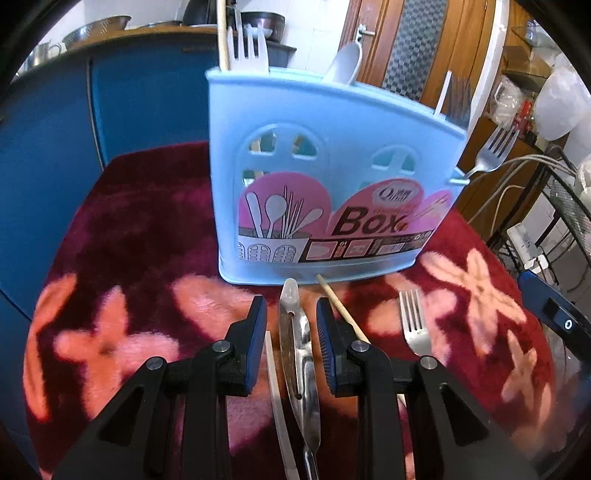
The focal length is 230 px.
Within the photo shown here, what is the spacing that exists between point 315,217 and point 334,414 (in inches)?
4.54

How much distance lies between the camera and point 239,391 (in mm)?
64

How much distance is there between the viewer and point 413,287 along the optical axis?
0.181 meters

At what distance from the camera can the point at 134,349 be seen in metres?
0.108

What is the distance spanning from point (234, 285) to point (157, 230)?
0.097 meters

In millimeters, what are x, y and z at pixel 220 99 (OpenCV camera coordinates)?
(-30, -60, 75)

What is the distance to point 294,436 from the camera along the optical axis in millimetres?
92

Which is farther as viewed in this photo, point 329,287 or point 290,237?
point 329,287

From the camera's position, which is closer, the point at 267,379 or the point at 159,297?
the point at 267,379

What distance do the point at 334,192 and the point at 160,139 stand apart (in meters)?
0.634

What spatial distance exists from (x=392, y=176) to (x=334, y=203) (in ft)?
0.119

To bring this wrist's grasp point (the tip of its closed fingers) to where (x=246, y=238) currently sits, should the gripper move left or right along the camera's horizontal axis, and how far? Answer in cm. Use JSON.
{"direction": "left", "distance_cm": 2.8}

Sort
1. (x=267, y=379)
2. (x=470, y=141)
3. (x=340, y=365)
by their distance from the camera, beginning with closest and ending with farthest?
(x=340, y=365)
(x=267, y=379)
(x=470, y=141)

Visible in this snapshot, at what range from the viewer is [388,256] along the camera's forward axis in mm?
176

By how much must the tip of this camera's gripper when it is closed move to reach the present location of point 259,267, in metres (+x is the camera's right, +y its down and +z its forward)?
(-0.024, -0.021, 0.023)

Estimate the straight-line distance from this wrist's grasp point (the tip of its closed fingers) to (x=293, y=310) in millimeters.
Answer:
13

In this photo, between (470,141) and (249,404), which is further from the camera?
(470,141)

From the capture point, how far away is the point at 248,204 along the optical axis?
0.373 ft

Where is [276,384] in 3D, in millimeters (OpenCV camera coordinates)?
(-11, 80, 113)

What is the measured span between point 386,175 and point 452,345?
149mm

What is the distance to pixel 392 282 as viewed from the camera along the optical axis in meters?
0.185

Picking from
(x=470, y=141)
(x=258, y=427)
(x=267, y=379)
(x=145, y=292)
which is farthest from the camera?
(x=470, y=141)

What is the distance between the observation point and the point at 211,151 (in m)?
0.097

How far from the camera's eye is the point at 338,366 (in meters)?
0.071

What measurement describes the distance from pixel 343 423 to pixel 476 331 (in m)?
0.154

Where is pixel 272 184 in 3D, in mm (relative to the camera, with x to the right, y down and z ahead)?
(-11, -30, 106)

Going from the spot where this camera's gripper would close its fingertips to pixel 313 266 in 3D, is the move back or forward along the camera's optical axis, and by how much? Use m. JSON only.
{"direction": "forward", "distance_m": 0.030}
